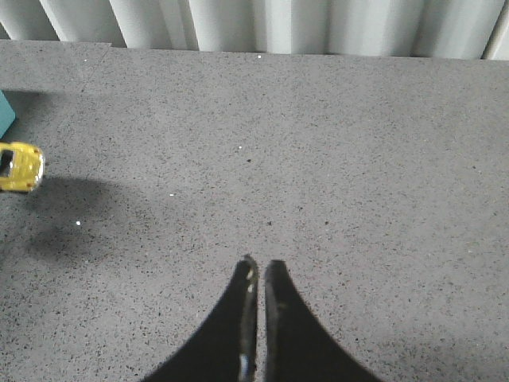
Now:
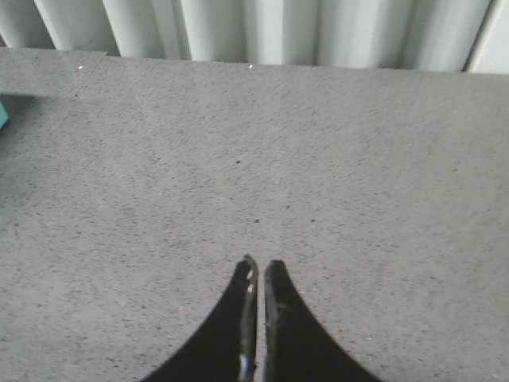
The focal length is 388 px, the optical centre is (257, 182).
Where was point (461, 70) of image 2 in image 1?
[480, 57]
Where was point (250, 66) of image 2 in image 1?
[259, 56]
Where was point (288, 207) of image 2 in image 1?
[301, 208]
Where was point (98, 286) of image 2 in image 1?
[113, 292]
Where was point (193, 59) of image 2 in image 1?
[200, 49]
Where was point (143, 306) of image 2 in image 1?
[159, 313]
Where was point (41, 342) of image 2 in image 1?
[61, 351]
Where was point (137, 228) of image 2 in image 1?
[149, 232]
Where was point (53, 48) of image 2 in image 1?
[57, 40]
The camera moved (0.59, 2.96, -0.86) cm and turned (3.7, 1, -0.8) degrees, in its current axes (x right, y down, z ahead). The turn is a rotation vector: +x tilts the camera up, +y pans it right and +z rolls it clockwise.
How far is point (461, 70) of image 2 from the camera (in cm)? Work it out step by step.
Match in image 1: (480, 57)
Lens distortion: small
With the camera's turn undone = (480, 57) rotated by (-3.7, -1, 0.8) degrees = (469, 88)
Parallax in y = 88 - 70 = 18 px
Pixels from centre = 88 - 182 = -94 px
Depth = (focal length * move down - pixels from centre * move ahead) / parallax = (388 * 2.96 - (-94) * (-0.86)) / 18 = (1148.48 - 80.84) / 18 = 1067.64 / 18 = 59.3 cm
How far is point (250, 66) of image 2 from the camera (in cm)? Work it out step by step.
Match in image 1: (259, 56)
Lens distortion: small
With the camera's turn undone = (259, 56) rotated by (-3.7, -1, 0.8) degrees = (254, 83)
Parallax in y = 83 - 66 = 17 px
Pixels from centre = 83 - 182 = -99 px
Depth = (focal length * move down - pixels from centre * move ahead) / parallax = (388 * 2.96 - (-99) * (-0.86)) / 17 = (1148.48 - 85.14) / 17 = 1063.34 / 17 = 62.5 cm
